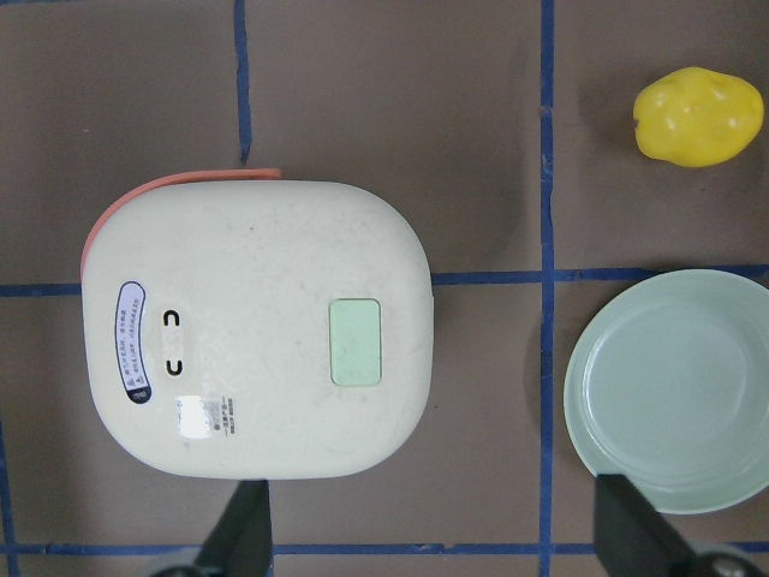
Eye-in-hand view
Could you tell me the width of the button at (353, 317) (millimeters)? ~25 mm
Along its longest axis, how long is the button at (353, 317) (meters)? ~0.044 m
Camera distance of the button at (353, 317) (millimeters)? ~278 mm
